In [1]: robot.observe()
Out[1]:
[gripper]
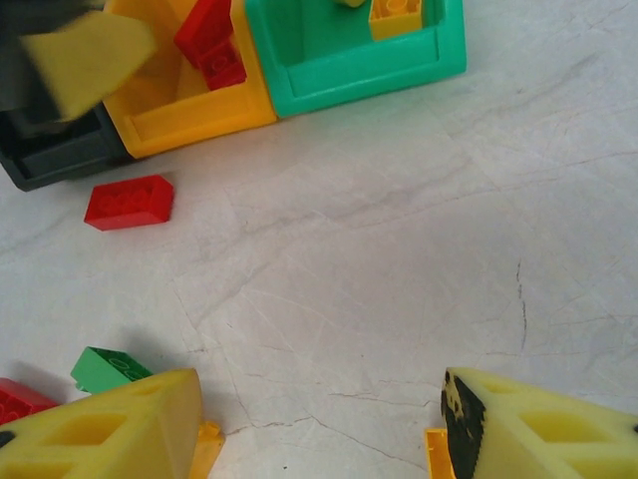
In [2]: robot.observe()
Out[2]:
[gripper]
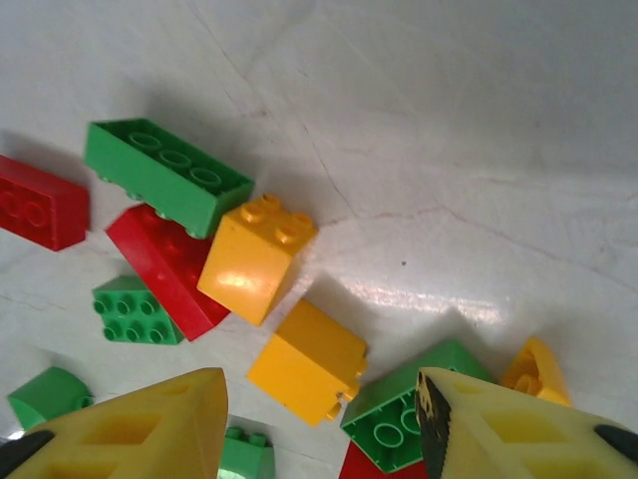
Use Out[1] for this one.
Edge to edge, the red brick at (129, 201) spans 36 mm.
